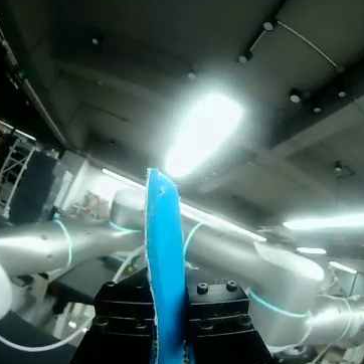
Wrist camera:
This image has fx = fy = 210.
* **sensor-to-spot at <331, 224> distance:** 3.40 m.
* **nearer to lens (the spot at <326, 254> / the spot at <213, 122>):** The spot at <213, 122>.
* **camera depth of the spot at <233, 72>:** 2.32 m.
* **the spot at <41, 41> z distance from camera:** 2.19 m.
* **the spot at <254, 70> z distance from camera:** 2.15 m.
